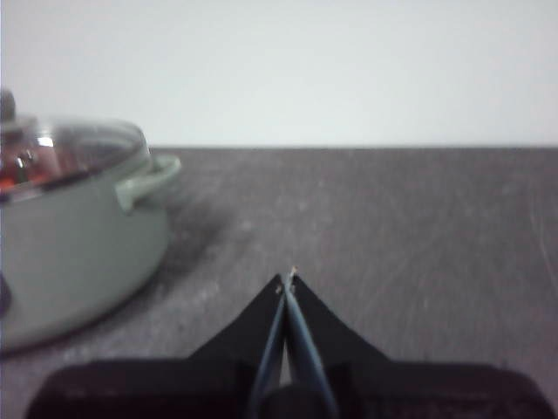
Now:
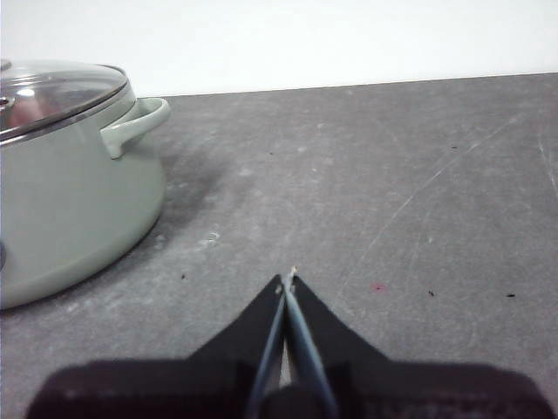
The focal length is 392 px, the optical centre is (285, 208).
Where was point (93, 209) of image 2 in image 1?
[101, 257]
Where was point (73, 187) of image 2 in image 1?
[84, 236]
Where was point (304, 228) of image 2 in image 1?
hidden
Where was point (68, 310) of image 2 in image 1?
[65, 357]
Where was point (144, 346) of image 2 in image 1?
hidden
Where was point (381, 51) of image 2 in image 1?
[381, 117]
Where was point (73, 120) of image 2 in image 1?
[92, 173]
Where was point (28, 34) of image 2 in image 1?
[48, 83]
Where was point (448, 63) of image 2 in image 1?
[444, 132]
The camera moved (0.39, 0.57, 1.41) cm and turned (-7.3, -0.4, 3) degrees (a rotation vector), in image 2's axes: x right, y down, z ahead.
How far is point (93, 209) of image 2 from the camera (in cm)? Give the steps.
Match in image 1: (101, 257)
Lens distortion: small
Corrected for the turn = (101, 257) rotated by (7.3, 0.4, -3) degrees = (107, 216)
Disparity in x = 107 - 93 = 14 px
Pixels from centre = 107 - 285 = -178 px
Depth = (focal length × move right - pixels from centre × move ahead) / disparity = (392 × 0.39 - (-178) × 1.41) / 14 = (152.88 - (-250.98)) / 14 = 403.86 / 14 = 28.8 cm
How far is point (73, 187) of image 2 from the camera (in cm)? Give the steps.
Match in image 1: (84, 236)
Lens distortion: small
Corrected for the turn = (84, 236) rotated by (7.3, 0.4, -3) degrees = (88, 196)
Disparity in x = 88 - 73 = 15 px
Pixels from centre = 88 - 285 = -197 px
Depth = (focal length × move right - pixels from centre × move ahead) / disparity = (392 × 0.39 - (-197) × 1.41) / 15 = (152.88 - (-277.77)) / 15 = 430.65 / 15 = 28.7 cm
